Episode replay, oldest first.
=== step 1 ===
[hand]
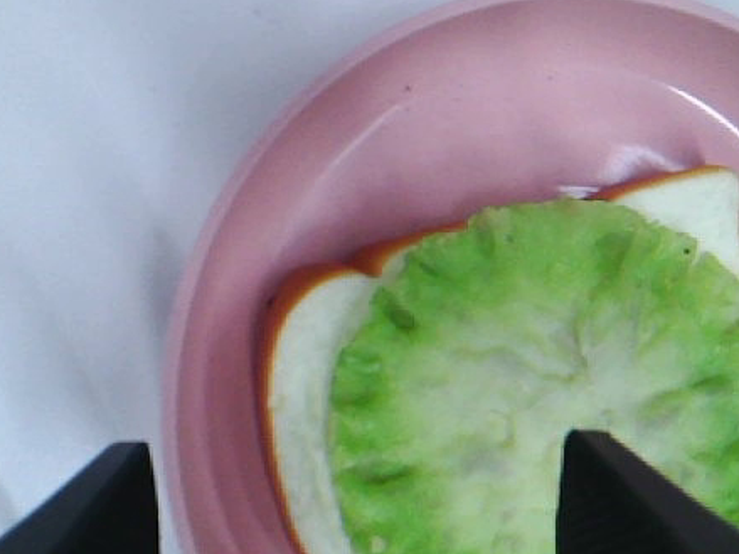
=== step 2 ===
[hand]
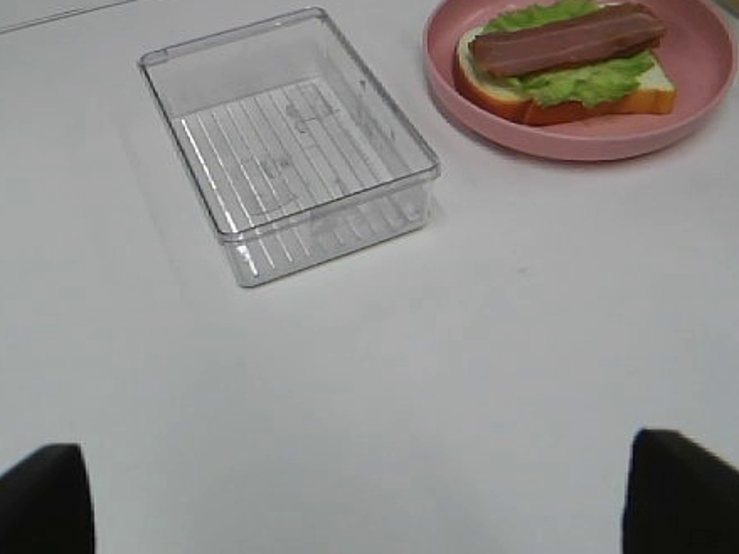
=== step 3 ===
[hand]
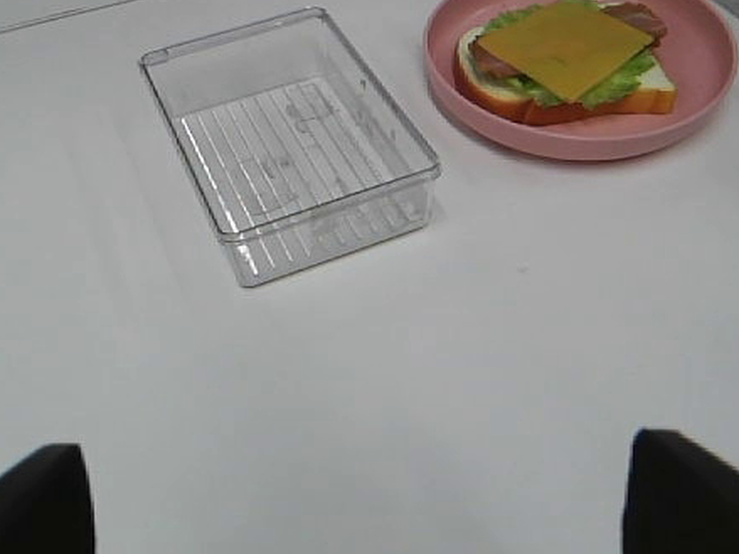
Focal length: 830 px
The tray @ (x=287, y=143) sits 559 mm from the camera.
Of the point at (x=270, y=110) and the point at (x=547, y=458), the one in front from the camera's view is the point at (x=547, y=458).
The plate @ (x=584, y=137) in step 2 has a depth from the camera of 515 mm.
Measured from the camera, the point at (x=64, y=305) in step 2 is 469 mm away.
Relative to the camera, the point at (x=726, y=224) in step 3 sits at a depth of 496 mm.
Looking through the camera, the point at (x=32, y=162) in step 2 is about 553 mm away.
